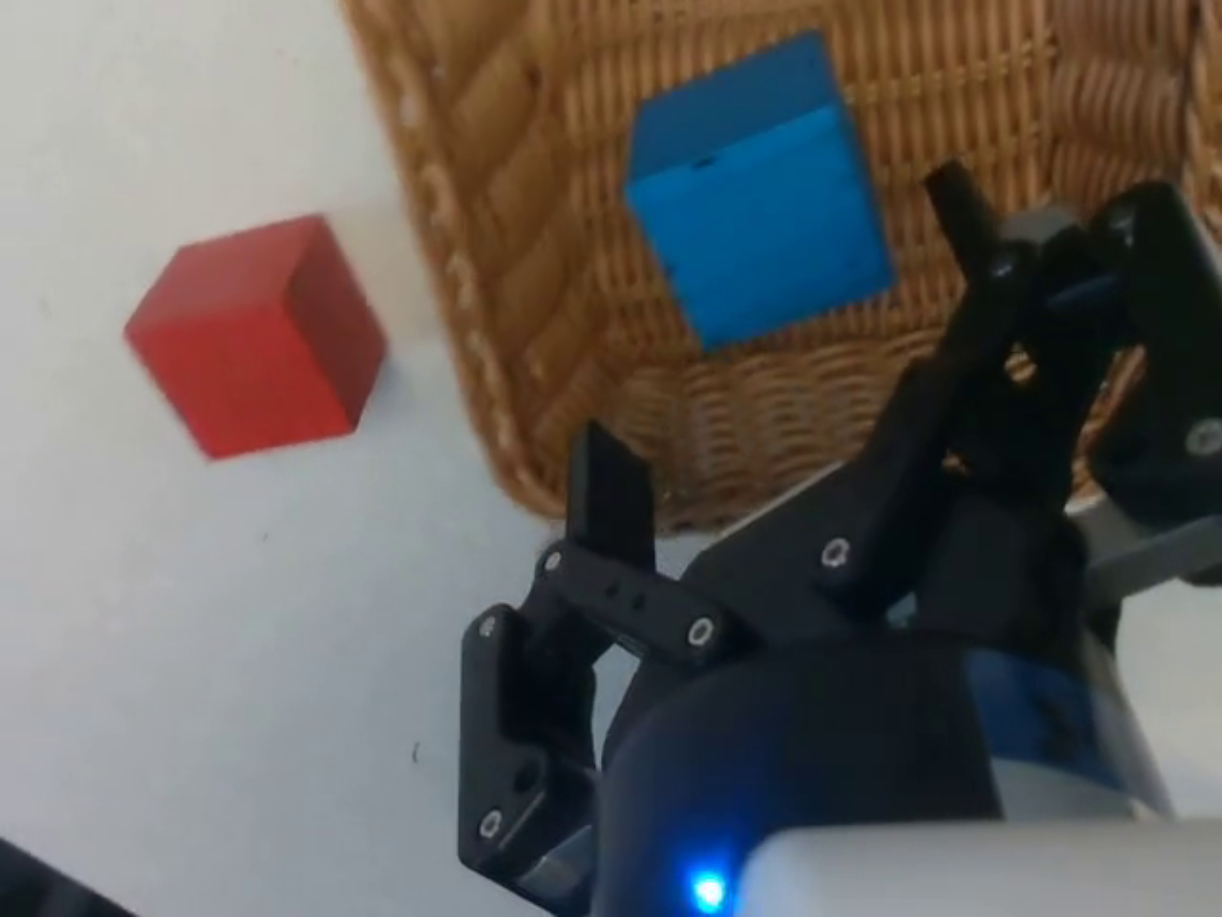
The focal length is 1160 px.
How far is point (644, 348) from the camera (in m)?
0.35
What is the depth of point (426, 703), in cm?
49.5
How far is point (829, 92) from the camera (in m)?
0.26
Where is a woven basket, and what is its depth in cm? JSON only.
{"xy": [478, 306], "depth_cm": 29.6}
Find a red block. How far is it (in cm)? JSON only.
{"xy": [256, 339], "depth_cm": 31.9}
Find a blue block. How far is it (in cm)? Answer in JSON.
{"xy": [762, 190], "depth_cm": 26.3}
